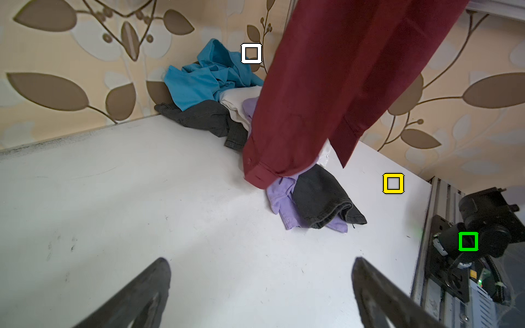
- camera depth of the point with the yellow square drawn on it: 54.7 centimeters
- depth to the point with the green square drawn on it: 35.1 centimeters
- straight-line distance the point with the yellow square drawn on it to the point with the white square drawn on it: 64.4 centimeters
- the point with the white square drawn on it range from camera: 70.0 centimeters
